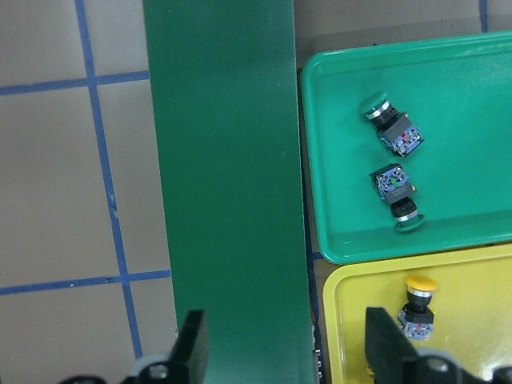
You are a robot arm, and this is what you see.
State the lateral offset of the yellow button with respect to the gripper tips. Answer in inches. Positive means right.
+7.5
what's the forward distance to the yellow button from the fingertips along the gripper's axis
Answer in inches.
11.6
